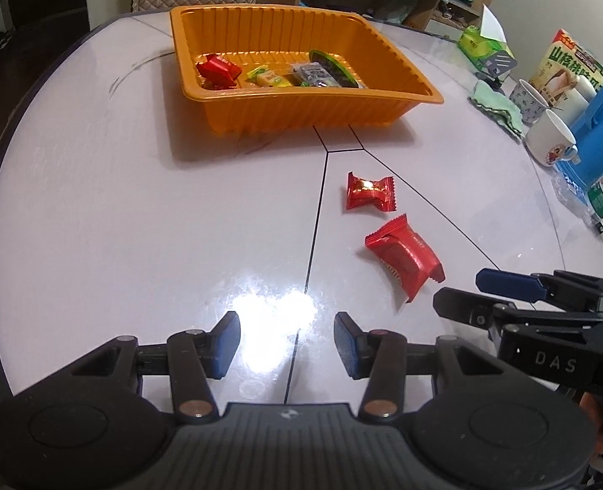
<question>Compare point <361, 102> with point <385, 398>: which one is closer to the camera?</question>
<answer>Point <385, 398></answer>
<question>Seen from the camera, which is farther off, the yellow-green wrapper at <269, 76> or point <256, 205>?</question>
<answer>The yellow-green wrapper at <269, 76></answer>
<question>Estimate how far from the lens point <226, 234> is. Use inches.</question>
<answer>9.4 inches</answer>
